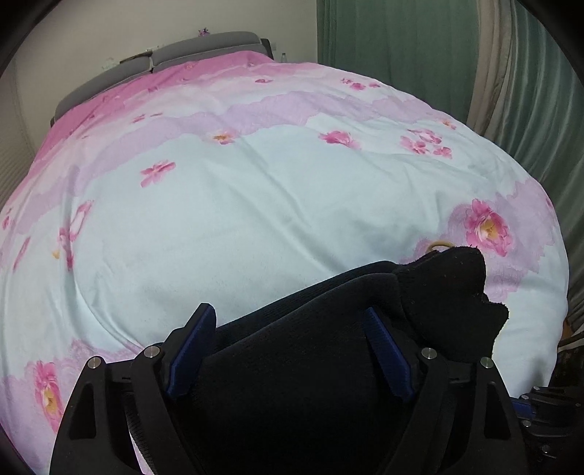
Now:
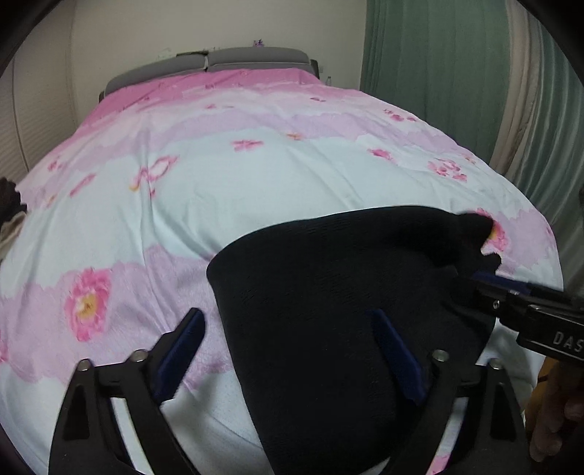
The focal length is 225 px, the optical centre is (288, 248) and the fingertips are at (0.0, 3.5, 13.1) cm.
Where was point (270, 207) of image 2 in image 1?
[177, 271]
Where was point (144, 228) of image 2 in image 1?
[65, 313]
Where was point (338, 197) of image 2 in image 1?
[273, 227]
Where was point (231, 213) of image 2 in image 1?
[136, 286]
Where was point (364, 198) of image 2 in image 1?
[311, 220]
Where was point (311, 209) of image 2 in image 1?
[232, 263]
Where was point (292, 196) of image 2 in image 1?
[205, 244]
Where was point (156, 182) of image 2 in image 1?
[74, 244]
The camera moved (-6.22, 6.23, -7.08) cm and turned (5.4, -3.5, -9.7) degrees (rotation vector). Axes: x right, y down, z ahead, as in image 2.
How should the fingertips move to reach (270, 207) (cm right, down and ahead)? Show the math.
Same point in image 1: (177, 271)
Lens distortion: too large to triangulate
Estimated depth: about 24.0 cm
Right of the camera = (x - centre x) * depth / focal length = (270 - 288) * 24.0 / 225 = -1.9 cm
Down from the camera = (y - centre y) * depth / focal length = (207 - 248) * 24.0 / 225 = -4.4 cm
Offset = (right, down, depth) - fingertips = (-1.9, -4.4, 24.0) - (0.0, 3.5, 13.1) = (-1.9, -7.9, 10.9) cm
Would closing now pinch that exact spot? no
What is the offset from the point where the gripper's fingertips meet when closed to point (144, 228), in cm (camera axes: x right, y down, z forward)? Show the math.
Same point in image 1: (65, 313)
Lens distortion: too large to triangulate
Estimated depth: about 21.6 cm
Right of the camera: about -16.3 cm
Down from the camera: about -2.3 cm
Offset = (right, down, depth) - fingertips = (-16.3, -2.3, 21.6) - (0.0, 3.5, 13.1) = (-16.3, -5.8, 8.5) cm
Would closing now pinch that exact spot? no
